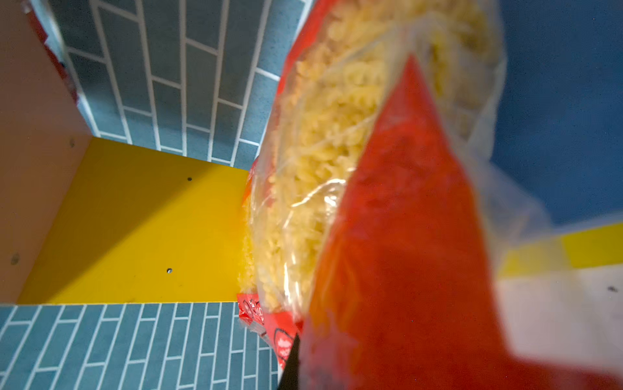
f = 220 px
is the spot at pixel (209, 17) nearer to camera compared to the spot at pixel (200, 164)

Yes.

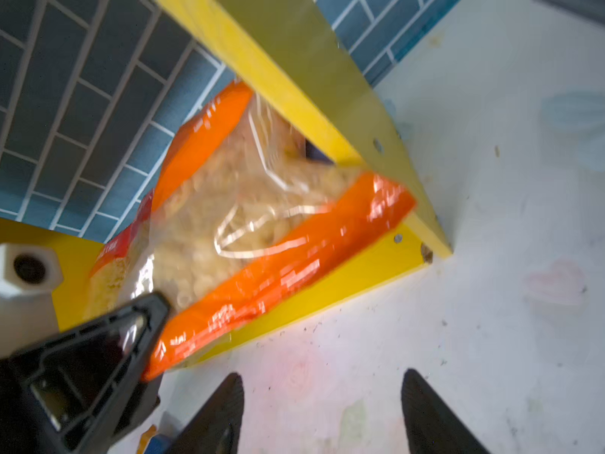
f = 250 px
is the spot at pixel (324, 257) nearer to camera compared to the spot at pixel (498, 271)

Yes.

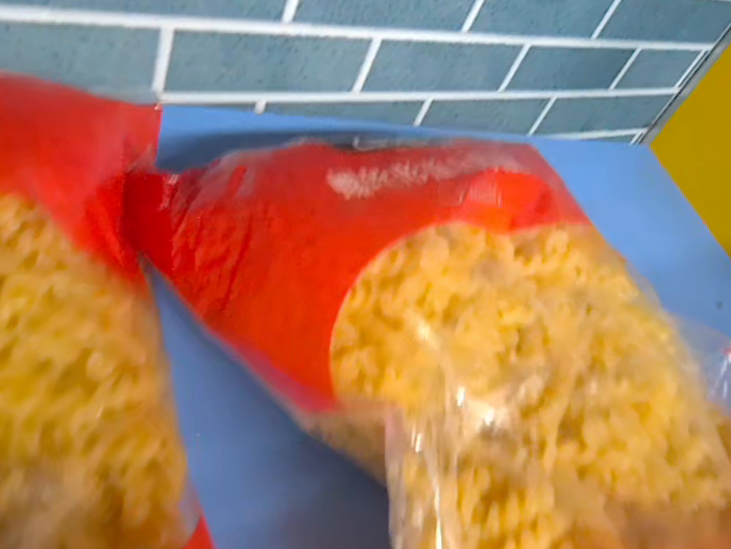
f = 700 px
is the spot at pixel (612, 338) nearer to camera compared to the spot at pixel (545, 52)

Yes.

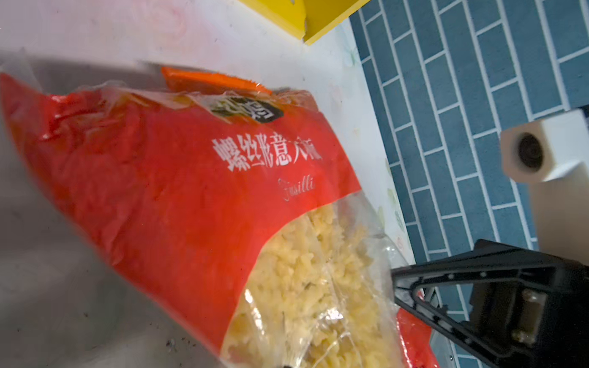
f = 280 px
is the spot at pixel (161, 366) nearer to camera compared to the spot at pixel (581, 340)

No.

